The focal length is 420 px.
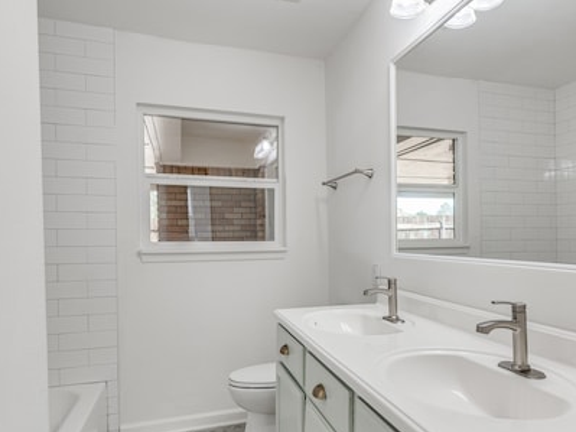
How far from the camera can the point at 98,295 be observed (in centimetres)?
255

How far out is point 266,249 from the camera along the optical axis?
2815mm

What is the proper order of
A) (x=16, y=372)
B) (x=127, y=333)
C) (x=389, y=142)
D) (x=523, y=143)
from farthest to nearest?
(x=127, y=333), (x=389, y=142), (x=523, y=143), (x=16, y=372)

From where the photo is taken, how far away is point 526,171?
1.21 meters

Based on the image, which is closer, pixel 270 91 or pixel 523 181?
pixel 523 181

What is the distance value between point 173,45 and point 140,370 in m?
1.97

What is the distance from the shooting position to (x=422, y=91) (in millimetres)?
1723

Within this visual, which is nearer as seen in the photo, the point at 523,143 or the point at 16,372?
the point at 16,372

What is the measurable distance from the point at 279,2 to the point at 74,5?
3.46ft

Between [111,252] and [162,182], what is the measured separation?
511 mm

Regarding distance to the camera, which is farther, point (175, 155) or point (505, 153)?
point (175, 155)

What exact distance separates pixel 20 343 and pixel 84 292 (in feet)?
5.34

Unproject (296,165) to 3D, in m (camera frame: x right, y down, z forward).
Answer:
(0.08, -0.34, 2.87)

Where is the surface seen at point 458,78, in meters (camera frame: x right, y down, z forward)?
(0.64, -0.51, 1.52)

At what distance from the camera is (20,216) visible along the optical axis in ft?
3.43

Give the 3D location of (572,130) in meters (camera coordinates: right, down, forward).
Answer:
(0.77, -0.23, 1.04)

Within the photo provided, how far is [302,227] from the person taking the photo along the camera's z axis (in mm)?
2850

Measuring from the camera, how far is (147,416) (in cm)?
257

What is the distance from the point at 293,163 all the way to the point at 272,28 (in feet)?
2.71

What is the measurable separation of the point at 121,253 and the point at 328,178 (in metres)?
1.36

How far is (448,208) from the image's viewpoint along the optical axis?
5.16ft

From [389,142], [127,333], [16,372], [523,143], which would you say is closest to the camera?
[16,372]

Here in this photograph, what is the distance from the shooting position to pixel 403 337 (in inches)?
51.1
